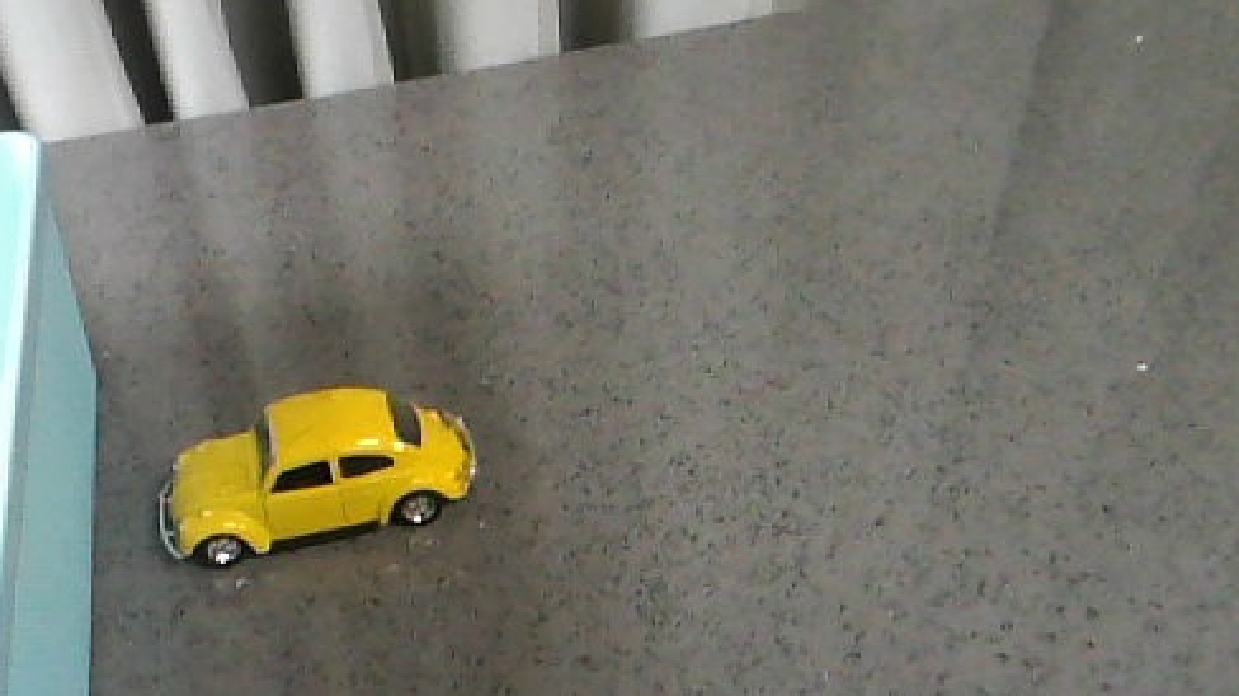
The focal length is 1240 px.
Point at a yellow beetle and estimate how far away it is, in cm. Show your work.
Pixel: (341, 455)
Edges: (161, 500), (467, 437)
Apparent size = sqrt((467 - 161)^2 + (500 - 437)^2) = 312 px
True size: about 10.9 cm
Distance = focal length * true size / apparent size = 1240 * 10.9 / 312 = 43.3 cm
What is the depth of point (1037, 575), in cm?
40.3
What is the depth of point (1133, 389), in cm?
46.2
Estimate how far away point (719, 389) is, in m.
0.480
